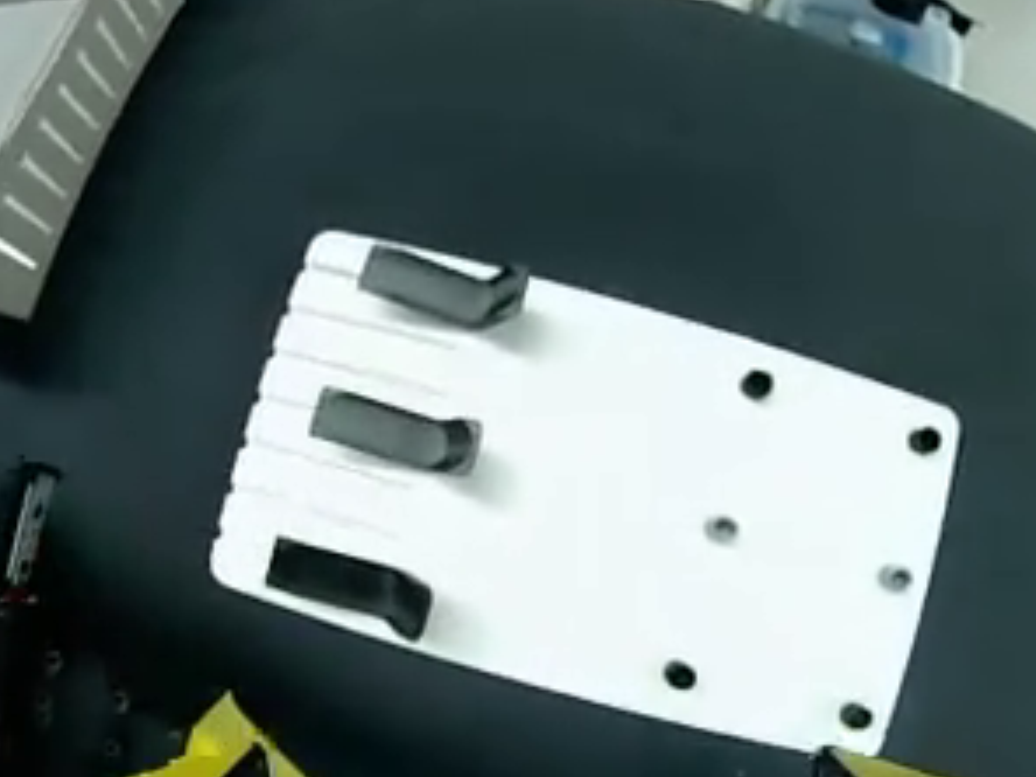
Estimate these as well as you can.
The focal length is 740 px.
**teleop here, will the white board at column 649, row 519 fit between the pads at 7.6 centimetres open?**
no

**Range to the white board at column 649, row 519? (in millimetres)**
292 millimetres

